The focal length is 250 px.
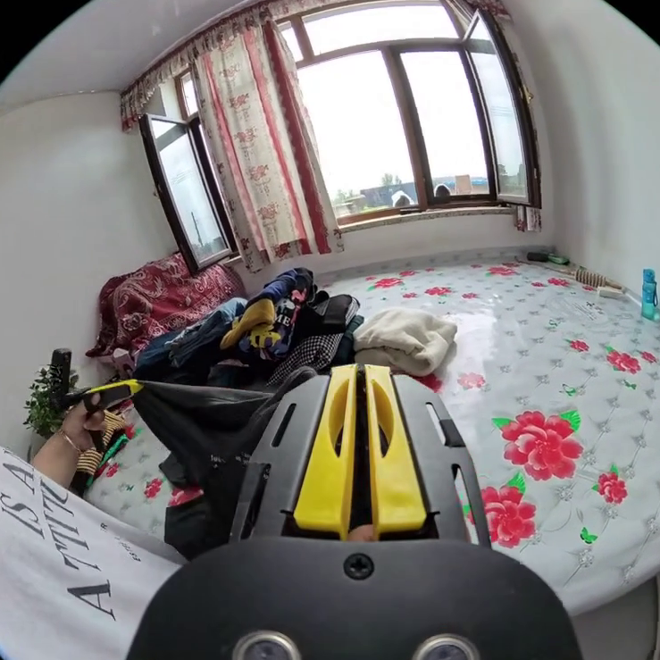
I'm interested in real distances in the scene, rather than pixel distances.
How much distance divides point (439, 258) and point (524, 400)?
1339 mm

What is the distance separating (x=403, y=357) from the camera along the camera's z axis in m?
0.687

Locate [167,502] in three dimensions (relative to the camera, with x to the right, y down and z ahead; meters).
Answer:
(-0.431, 0.418, 0.463)

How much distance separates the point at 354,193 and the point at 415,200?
0.461 metres

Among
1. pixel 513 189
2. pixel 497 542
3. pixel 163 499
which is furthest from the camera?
pixel 513 189

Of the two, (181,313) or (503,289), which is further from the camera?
(181,313)

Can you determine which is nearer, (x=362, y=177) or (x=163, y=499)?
(x=163, y=499)

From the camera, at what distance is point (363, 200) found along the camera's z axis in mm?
1798

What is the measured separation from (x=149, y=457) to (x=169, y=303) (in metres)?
1.095

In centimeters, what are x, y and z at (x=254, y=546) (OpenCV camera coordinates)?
(-1.8, 4.7, 4.1)

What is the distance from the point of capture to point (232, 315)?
796 millimetres

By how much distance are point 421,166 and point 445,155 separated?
0.225m

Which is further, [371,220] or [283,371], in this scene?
[371,220]

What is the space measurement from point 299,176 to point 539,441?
5.973 ft

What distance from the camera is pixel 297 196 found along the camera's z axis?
1.600 meters

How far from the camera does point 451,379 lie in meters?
0.618

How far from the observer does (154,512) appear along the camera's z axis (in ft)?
1.431

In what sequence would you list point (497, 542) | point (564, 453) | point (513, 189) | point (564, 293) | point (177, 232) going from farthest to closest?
point (177, 232), point (513, 189), point (564, 293), point (564, 453), point (497, 542)

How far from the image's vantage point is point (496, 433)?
426 mm

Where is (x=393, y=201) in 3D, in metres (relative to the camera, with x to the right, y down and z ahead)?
(0.462, -0.989, 1.759)

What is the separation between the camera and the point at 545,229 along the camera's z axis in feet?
4.274

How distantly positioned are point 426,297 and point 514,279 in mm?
555

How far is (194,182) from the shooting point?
1.728m
